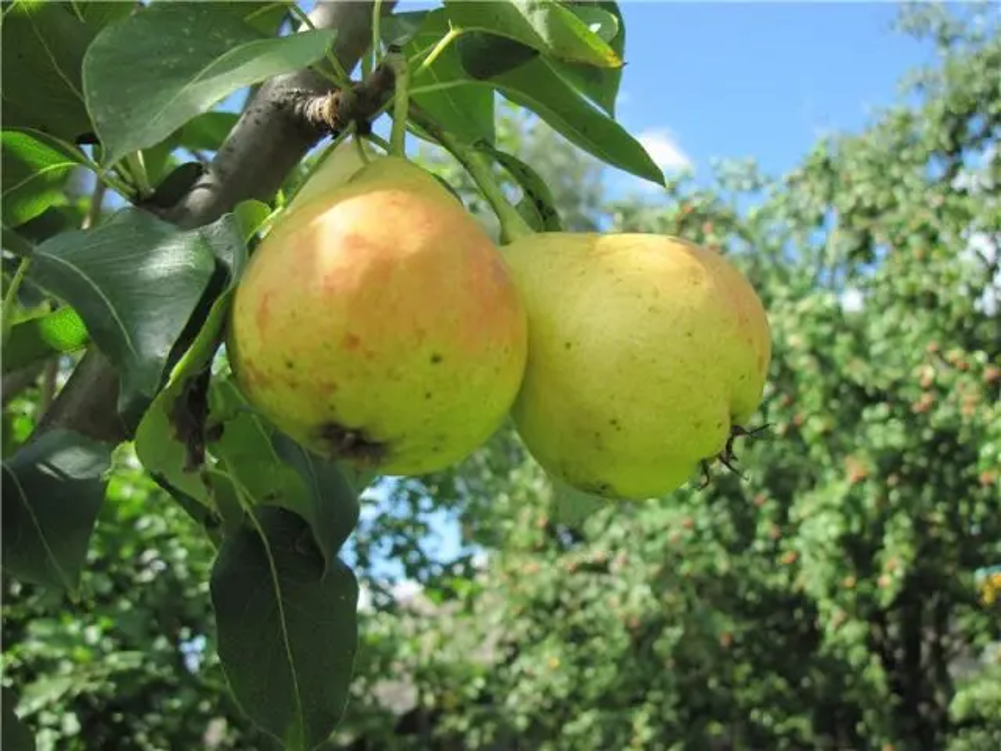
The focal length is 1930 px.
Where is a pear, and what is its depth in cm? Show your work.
Position in the image: (380, 321)
Endpoints: (321, 168), (434, 468)
Size in pixels = sqrt((434 - 321)^2 + (468 - 168)^2) = 321 px
Physical size ≈ 6.9 cm
Distance from the camera = focal length * physical size / size in pixels = 1930 * 6.9 / 321 = 41.5 cm
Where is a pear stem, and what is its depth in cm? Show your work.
Position in the image: (479, 176)
Endpoints: (412, 104), (526, 235)
Size in pixels = sqrt((526 - 412)^2 + (235 - 104)^2) = 174 px
Physical size ≈ 4.5 cm
Distance from the camera = focal length * physical size / size in pixels = 1930 * 4.5 / 174 = 49.9 cm
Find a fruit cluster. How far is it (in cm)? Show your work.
Position in the image: (490, 335)
Endpoints: (236, 293), (762, 382)
Size in pixels = sqrt((762 - 236)^2 + (382 - 293)^2) = 533 px
Physical size ≈ 11.9 cm
Distance from the camera = focal length * physical size / size in pixels = 1930 * 11.9 / 533 = 43.1 cm
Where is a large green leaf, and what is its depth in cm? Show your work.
Position in the image: (190, 380)
Endpoints: (165, 484), (246, 202)
Size in pixels = sqrt((246 - 165)^2 + (484 - 202)^2) = 293 px
Physical size ≈ 7.2 cm
Distance from the camera = focal length * physical size / size in pixels = 1930 * 7.2 / 293 = 47.4 cm
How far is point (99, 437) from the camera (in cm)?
59.5
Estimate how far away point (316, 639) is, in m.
0.57
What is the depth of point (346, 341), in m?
0.41
